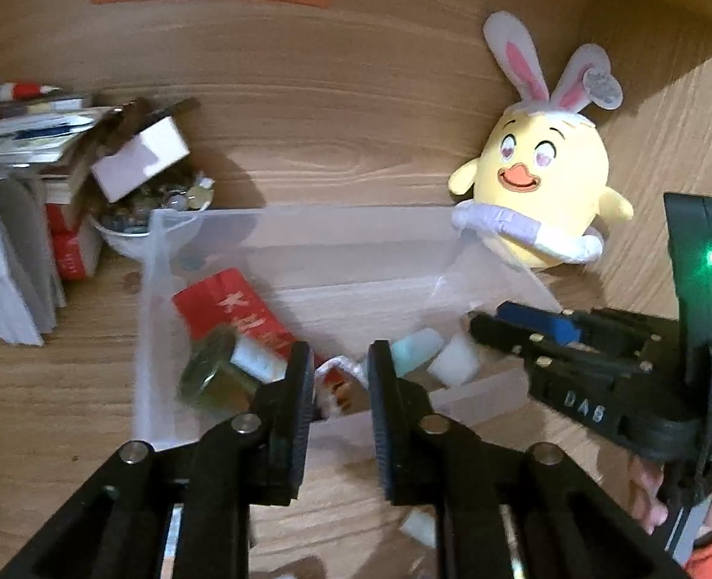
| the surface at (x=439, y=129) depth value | 38.3 cm |
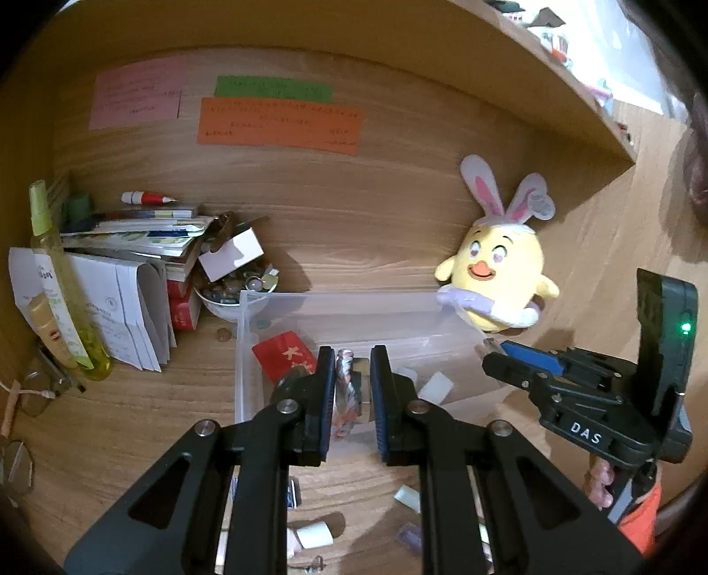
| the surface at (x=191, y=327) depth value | 28.2 cm |
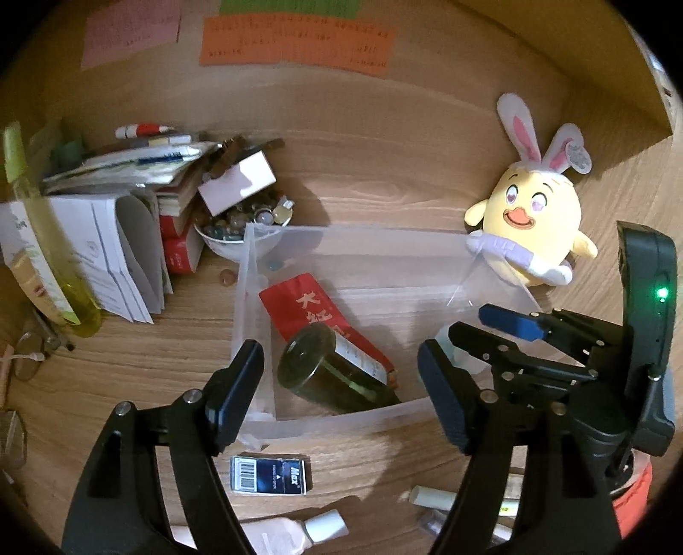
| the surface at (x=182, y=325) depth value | 21.3 cm |
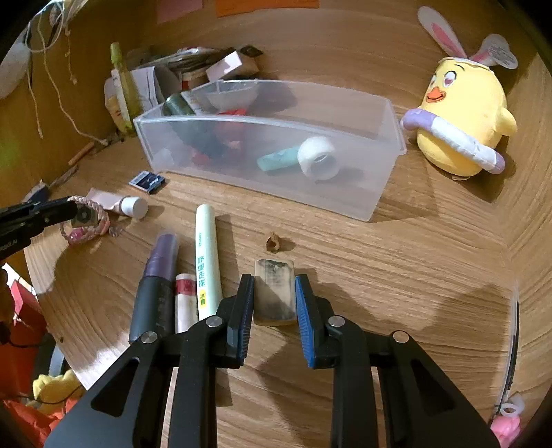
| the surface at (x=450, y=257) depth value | 13.9 cm |
